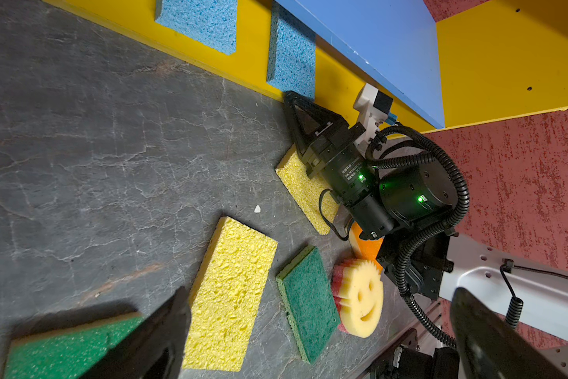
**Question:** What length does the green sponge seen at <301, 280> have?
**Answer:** 12.2cm.

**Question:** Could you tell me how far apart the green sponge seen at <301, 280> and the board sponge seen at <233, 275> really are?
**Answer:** 9.8cm.

